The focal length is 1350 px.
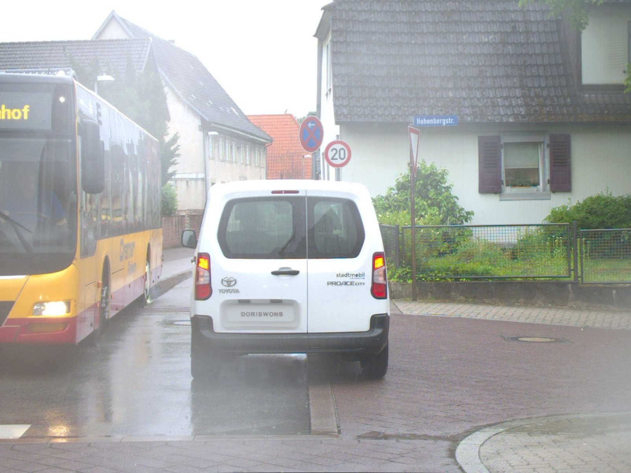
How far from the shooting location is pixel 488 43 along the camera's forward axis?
102 feet

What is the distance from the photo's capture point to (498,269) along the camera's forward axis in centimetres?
2034

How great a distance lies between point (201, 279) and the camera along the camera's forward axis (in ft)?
41.7

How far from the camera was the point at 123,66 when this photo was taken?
184 feet

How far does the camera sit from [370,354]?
11.6 m

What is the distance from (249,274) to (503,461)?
3619 millimetres

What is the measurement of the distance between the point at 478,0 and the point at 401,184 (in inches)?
209

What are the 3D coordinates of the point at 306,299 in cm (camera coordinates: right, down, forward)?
(-7, 54, 1158)

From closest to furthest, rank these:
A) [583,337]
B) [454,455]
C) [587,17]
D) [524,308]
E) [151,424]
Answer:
[454,455] < [151,424] < [583,337] < [524,308] < [587,17]

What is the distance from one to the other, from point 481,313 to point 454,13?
14.4 meters

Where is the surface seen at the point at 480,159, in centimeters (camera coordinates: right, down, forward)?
(363, -168, 2976)

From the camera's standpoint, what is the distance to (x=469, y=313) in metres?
18.7

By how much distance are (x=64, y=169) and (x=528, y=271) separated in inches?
523

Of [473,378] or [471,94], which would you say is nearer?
[473,378]

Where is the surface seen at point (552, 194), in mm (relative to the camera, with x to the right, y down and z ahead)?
(5231, -919, 29848)

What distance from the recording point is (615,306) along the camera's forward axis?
19.6 metres

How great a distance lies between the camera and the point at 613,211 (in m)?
26.9

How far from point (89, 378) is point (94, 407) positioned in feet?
1.86

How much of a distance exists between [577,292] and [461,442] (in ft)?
35.4

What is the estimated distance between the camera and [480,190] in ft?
97.7

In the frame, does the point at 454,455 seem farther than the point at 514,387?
No

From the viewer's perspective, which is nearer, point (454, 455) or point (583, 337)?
point (454, 455)

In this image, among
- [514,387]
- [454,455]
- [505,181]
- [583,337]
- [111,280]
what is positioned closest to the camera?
[454,455]
